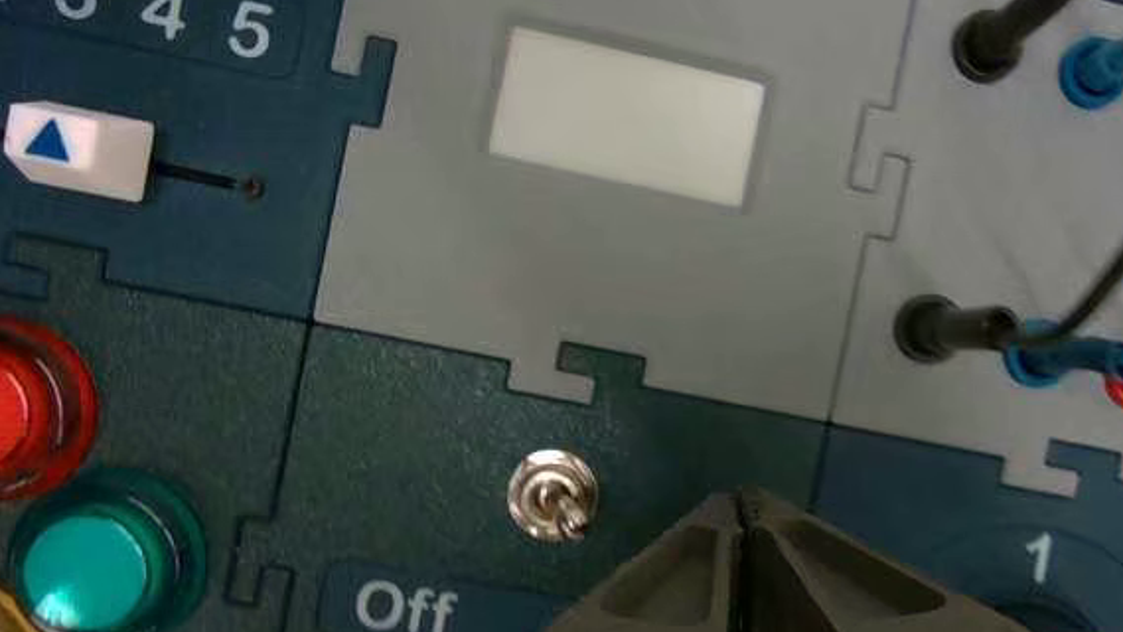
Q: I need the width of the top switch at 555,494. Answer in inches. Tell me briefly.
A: The top switch at 555,494 is approximately 0.7 inches in width.
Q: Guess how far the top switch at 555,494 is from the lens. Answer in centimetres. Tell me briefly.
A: The top switch at 555,494 sits 16.0 centimetres from the camera.
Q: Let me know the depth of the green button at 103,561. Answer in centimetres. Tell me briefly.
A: The green button at 103,561 sits 14.5 centimetres from the camera.
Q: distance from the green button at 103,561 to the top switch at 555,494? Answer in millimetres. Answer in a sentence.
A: Taking depth into account, the green button at 103,561 and the top switch at 555,494 are 79 millimetres apart.
